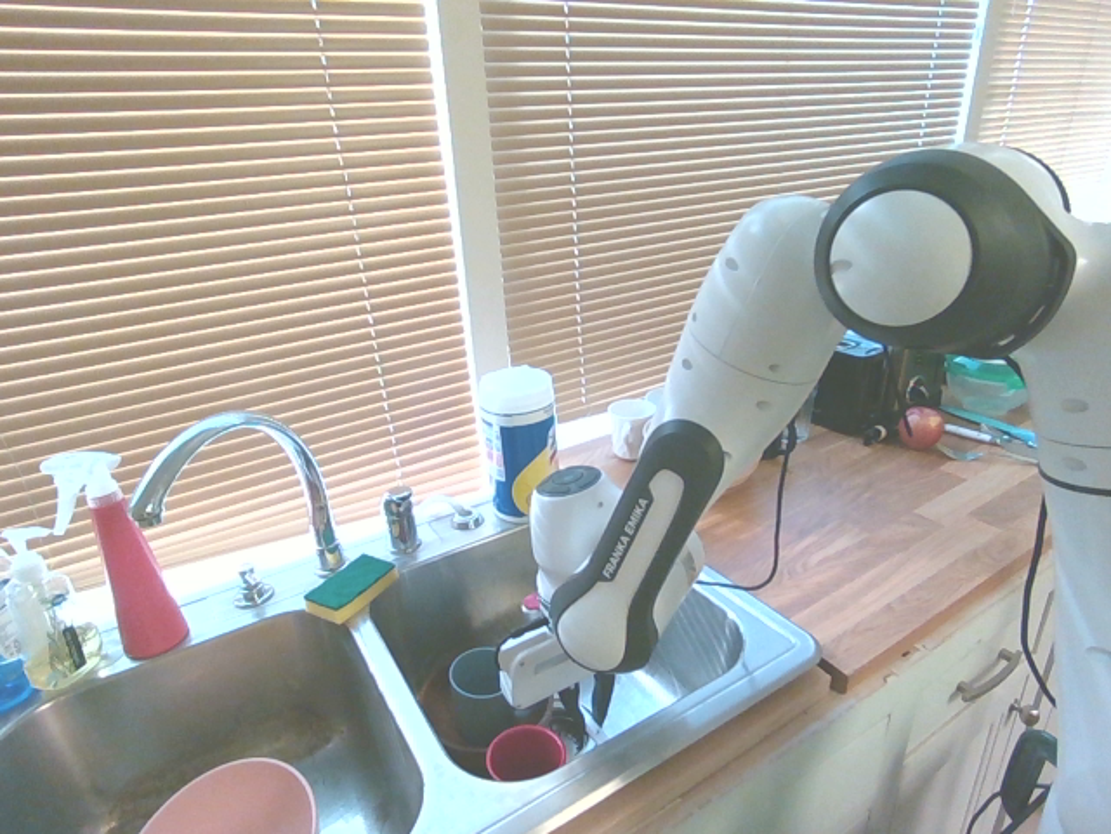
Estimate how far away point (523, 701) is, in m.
0.741
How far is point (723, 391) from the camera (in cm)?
50.4
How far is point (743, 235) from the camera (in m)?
0.481
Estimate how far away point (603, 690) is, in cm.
80.9
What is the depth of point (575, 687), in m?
0.784
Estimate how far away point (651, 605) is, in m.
0.558
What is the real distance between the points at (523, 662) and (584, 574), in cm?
19.8
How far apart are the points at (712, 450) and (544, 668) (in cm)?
36.8
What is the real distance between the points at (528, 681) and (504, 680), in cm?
2.7
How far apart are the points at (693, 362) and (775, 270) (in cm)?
9.1
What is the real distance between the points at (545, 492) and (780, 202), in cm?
34.4
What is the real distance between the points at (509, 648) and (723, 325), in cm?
42.3
